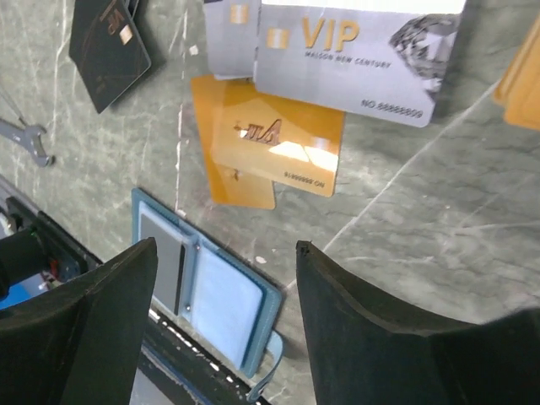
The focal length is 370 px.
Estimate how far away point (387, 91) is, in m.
0.149
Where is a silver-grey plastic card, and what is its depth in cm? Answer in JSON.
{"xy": [353, 54], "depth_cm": 15.3}
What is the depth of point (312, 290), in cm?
11.3
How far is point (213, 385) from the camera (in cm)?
35.2
